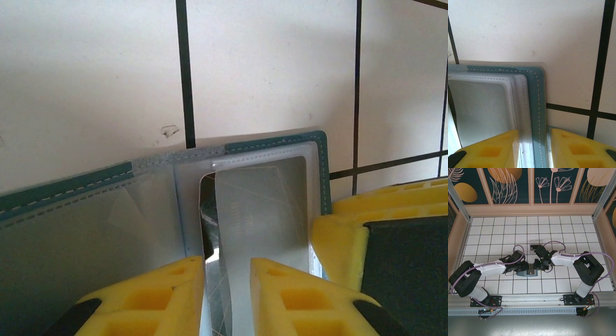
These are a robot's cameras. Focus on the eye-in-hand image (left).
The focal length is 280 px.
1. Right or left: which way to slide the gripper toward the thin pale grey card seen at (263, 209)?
right
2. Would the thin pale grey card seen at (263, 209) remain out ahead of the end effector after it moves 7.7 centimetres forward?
no
